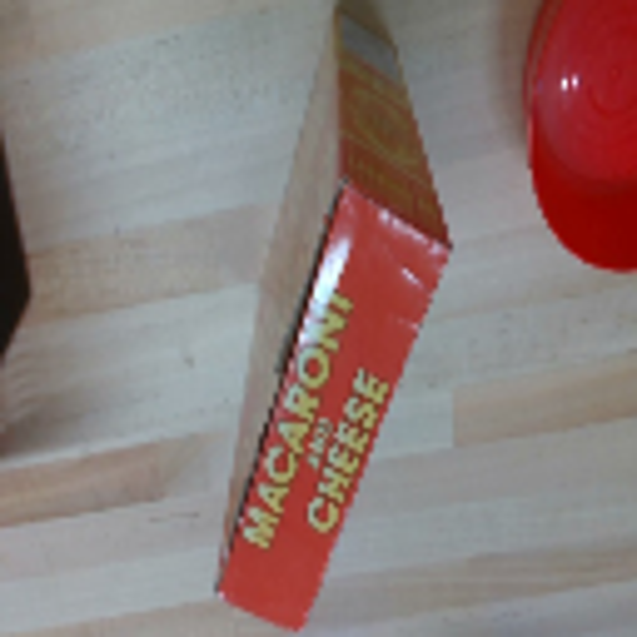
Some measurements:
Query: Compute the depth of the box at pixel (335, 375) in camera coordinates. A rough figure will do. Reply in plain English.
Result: From where the picture was taken, the box at pixel (335, 375) is about 16 centimeters away.
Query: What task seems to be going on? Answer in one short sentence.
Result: The robot seems to be reaching for or handling a macaroni and cheese box.
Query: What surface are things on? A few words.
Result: a light wooden surface
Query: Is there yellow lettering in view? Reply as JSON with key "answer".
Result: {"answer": "yes"}
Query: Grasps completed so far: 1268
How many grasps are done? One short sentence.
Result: 1268 grasps have been completed so far.
